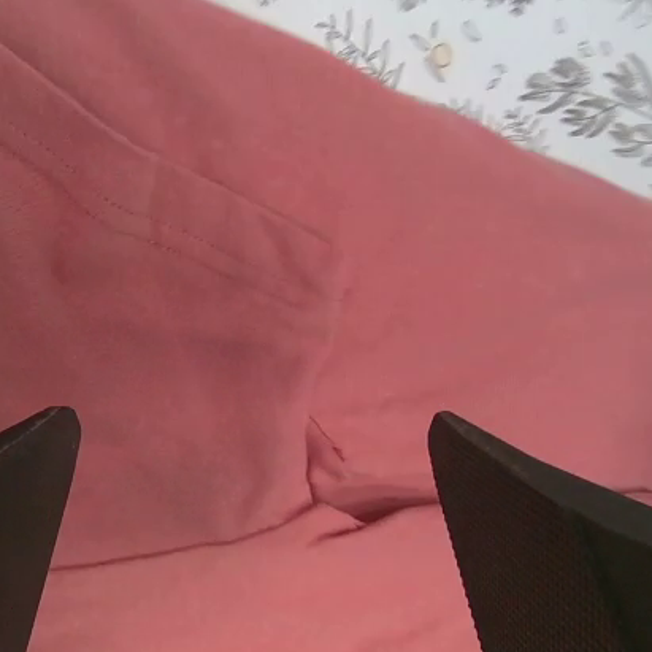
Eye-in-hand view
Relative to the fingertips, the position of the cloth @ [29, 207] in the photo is higher.
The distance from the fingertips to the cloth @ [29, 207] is 9 centimeters.
